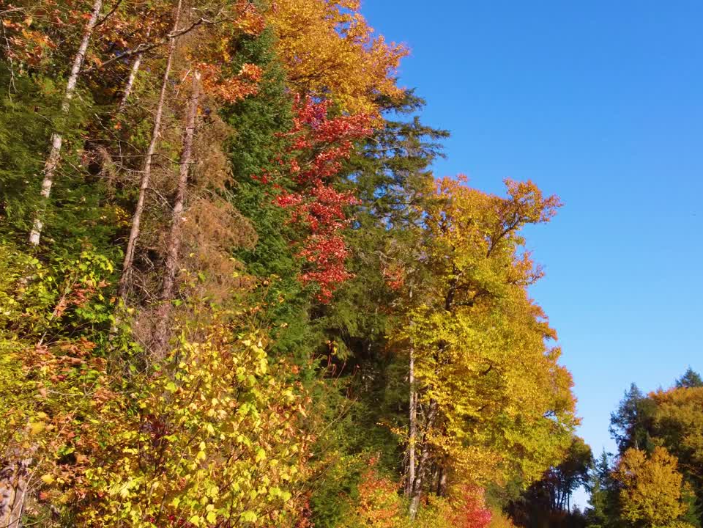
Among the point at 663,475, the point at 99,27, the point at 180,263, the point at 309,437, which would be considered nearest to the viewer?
the point at 309,437

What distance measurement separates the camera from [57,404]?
737 cm

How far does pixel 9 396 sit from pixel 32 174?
5741 millimetres

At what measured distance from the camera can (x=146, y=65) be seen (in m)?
15.8

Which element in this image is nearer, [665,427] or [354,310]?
[354,310]

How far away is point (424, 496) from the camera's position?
25.7 metres

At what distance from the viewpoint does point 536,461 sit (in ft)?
101

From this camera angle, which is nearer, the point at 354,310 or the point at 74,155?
the point at 74,155

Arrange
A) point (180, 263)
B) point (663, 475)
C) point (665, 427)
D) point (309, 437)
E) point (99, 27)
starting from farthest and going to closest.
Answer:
point (665, 427) > point (663, 475) > point (180, 263) > point (99, 27) > point (309, 437)

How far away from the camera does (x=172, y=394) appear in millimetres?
6237

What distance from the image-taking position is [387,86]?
29.2 m

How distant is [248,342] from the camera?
19.4 ft

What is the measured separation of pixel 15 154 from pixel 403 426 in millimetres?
17951

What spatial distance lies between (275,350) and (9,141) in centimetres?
753

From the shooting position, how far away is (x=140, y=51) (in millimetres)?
11974

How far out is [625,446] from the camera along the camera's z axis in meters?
76.2

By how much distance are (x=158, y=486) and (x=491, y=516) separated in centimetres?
3624

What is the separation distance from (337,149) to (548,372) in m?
22.1

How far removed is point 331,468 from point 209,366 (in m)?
8.60

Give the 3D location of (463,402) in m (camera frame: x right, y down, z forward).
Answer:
(4.26, 5.26, 22.10)

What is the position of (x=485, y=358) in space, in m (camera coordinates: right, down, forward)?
(5.23, 3.69, 22.58)

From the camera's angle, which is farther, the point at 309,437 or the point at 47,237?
the point at 47,237

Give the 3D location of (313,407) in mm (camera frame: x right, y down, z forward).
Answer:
(-864, 3281, 13279)
